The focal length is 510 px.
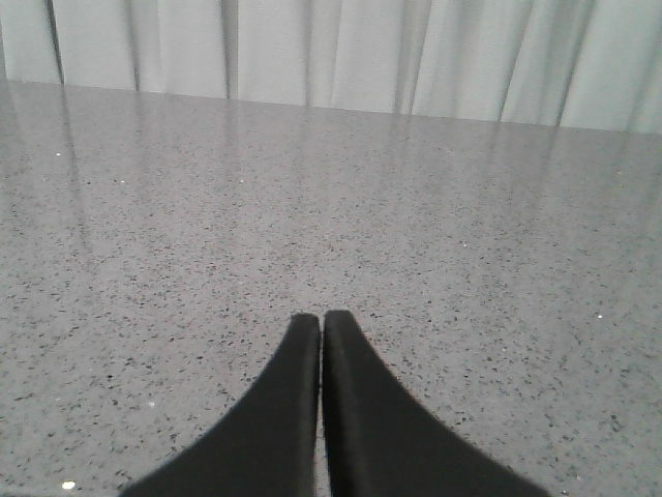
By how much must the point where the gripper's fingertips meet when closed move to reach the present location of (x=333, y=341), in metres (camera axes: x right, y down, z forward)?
(0.003, -0.007, -0.017)

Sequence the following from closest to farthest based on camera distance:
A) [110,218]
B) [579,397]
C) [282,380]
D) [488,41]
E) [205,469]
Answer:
[205,469], [282,380], [579,397], [110,218], [488,41]

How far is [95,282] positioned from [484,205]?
1.059 ft

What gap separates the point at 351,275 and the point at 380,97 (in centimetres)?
46.4

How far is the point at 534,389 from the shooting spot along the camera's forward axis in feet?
0.825

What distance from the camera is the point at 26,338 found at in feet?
0.840

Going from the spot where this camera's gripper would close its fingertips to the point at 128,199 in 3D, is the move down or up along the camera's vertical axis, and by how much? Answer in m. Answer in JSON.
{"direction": "up", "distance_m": 0.052}

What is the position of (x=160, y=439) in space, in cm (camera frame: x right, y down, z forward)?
(-6.4, 8.7, 20.9)

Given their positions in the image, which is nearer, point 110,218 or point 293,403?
point 293,403

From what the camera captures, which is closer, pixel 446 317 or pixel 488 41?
pixel 446 317

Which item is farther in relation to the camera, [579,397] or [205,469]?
[579,397]

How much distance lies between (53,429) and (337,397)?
0.555ft

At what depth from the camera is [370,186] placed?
0.479 m

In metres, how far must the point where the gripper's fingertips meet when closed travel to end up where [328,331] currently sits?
0.016

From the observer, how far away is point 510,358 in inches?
10.64

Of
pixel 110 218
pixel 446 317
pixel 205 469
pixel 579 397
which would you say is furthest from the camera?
pixel 110 218

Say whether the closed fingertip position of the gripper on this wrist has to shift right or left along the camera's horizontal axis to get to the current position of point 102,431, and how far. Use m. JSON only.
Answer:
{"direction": "left", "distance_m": 0.088}

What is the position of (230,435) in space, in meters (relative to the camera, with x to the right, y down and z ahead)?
(-0.012, 0.029, 0.070)

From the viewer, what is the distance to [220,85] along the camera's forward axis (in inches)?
28.90

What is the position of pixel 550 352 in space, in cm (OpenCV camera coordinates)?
(12.5, 6.8, 27.7)

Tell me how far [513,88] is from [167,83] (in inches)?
19.28

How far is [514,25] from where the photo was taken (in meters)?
0.686

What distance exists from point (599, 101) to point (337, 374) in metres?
0.770

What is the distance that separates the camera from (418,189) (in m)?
0.480

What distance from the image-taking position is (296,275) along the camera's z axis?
1.067ft

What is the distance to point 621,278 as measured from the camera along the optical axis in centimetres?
35.8

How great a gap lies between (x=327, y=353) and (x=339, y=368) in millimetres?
10
